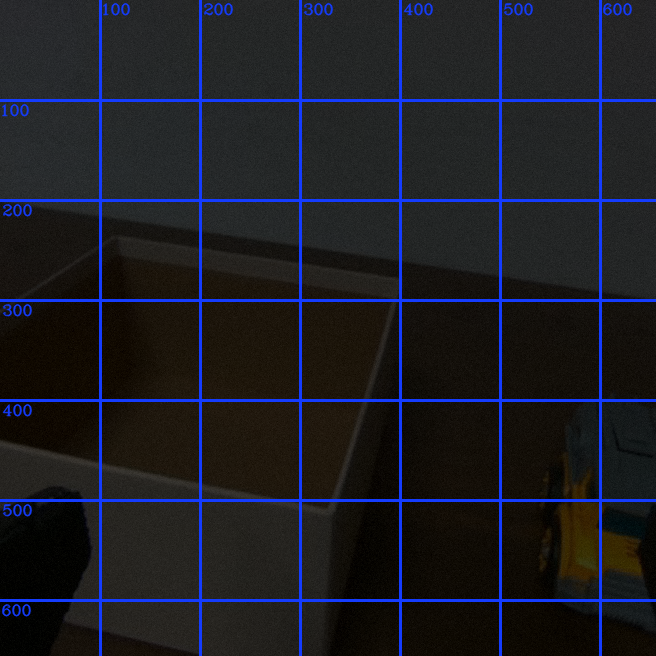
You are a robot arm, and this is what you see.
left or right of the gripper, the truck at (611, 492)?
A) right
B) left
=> A) right
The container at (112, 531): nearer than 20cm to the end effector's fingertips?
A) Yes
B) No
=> A) Yes
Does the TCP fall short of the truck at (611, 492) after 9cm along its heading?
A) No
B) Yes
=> B) Yes
